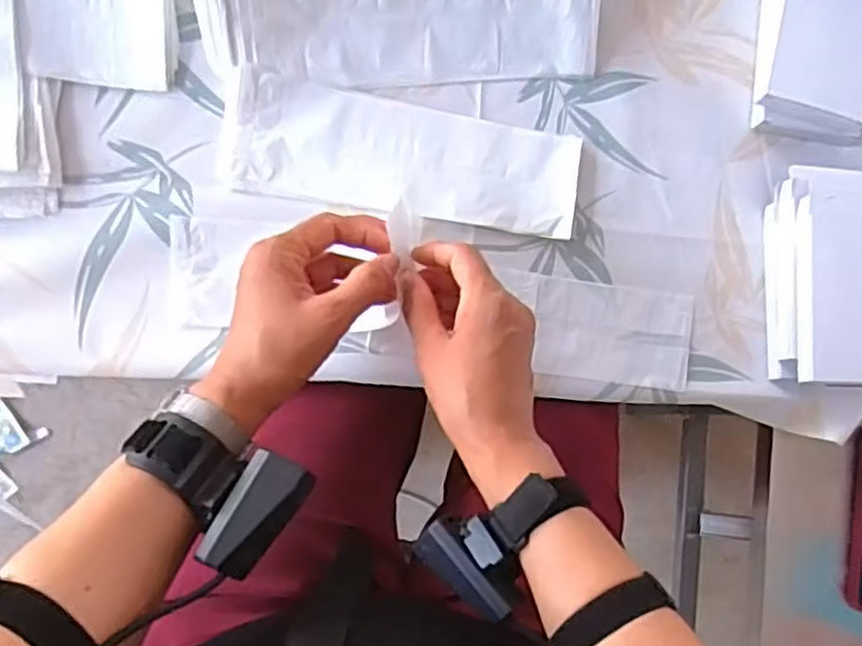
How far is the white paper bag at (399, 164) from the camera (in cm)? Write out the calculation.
Opposite edges: (222, 127), (577, 187)
Physical span: about 26.4 cm
Apparent span = sqrt((577 - 222)^2 + (187 - 127)^2) = 360 px
Focal length: about 740 px
Depth = focal length * physical span / apparent span = 740 * 26.4 / 360 = 54.3 cm
